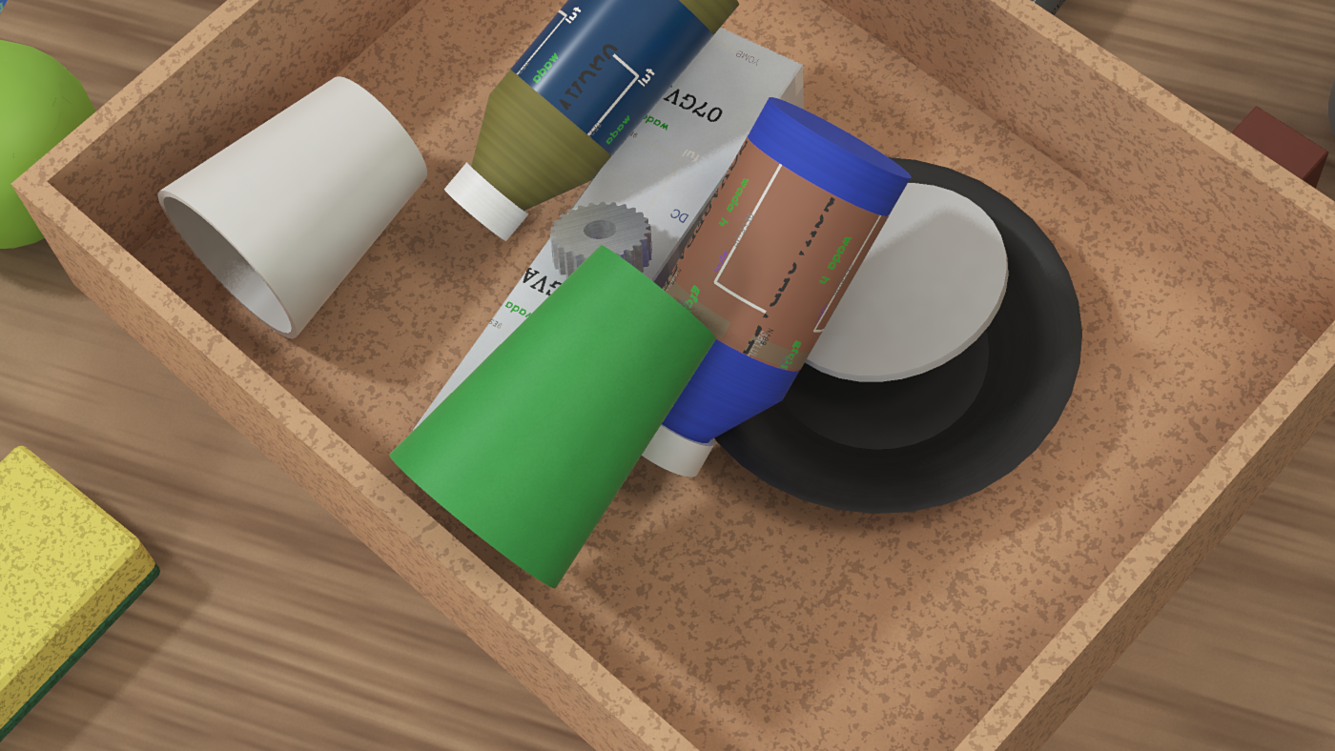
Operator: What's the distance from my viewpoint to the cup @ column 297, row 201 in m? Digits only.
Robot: 0.80
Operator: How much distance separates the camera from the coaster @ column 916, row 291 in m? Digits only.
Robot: 0.81
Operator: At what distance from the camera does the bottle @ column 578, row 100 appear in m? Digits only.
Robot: 0.80
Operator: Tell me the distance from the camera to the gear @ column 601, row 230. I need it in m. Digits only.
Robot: 0.80
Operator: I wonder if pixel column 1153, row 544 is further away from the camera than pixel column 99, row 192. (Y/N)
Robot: N
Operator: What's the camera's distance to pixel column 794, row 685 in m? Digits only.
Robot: 0.77
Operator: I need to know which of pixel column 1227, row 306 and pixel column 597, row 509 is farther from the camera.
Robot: pixel column 1227, row 306
